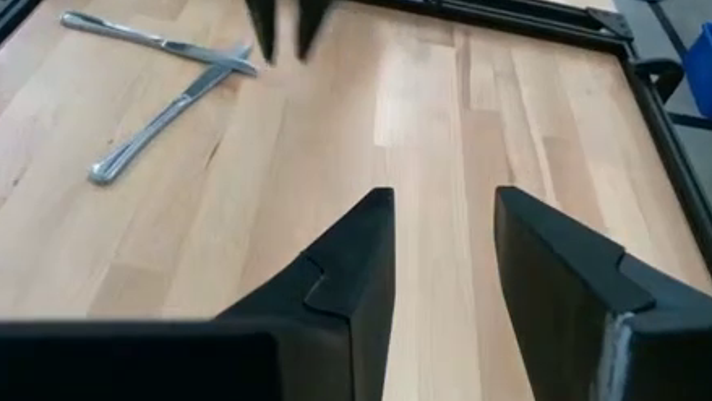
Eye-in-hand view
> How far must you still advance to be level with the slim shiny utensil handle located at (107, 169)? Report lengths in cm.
Estimated 30.0 centimeters.
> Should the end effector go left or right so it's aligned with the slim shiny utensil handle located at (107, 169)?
I'm going with left.
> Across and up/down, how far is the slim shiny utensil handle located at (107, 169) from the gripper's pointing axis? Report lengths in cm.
Move the gripper 25.0 centimeters to the left and 13.2 centimeters down.
